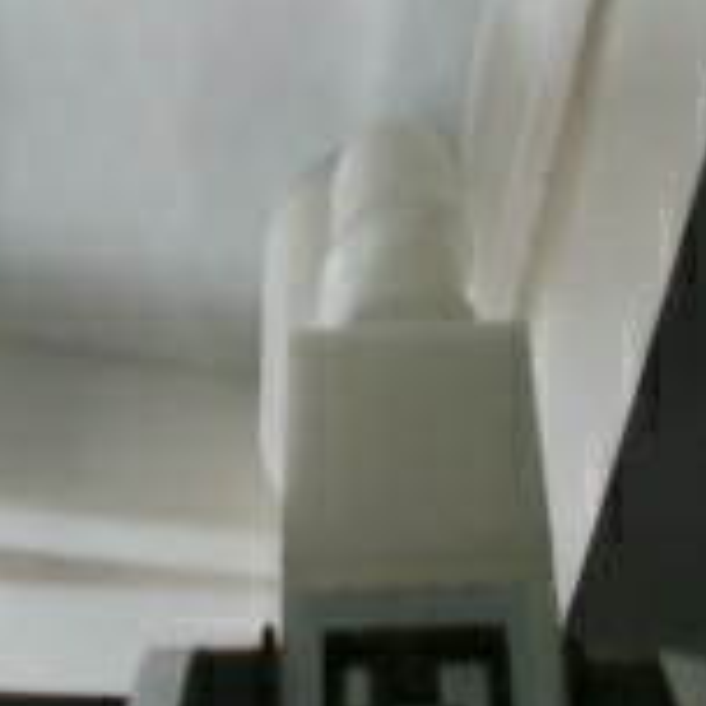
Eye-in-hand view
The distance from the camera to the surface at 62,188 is 148 mm.
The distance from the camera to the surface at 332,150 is 149 mm.
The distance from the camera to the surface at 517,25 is 126 mm.
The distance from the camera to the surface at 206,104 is 143 mm.
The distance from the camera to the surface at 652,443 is 193 mm.
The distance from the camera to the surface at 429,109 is 147 mm.
